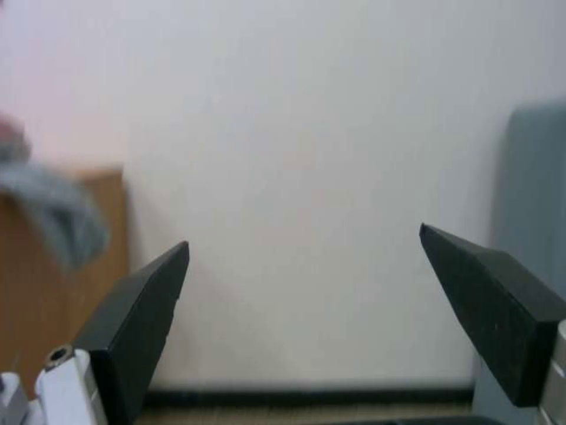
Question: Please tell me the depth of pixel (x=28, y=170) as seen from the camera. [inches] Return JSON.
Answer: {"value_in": 13.6}

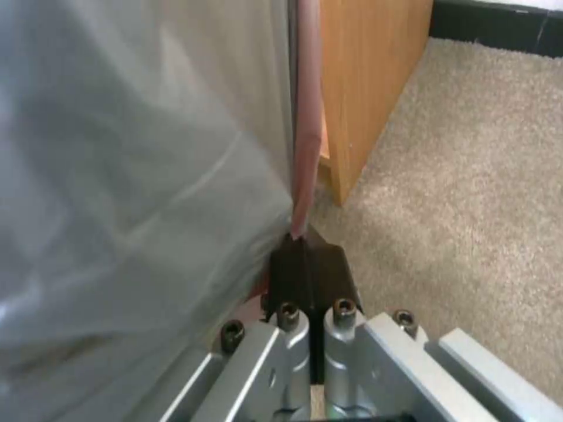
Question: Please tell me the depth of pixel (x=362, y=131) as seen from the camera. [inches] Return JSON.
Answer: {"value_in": 15.8}

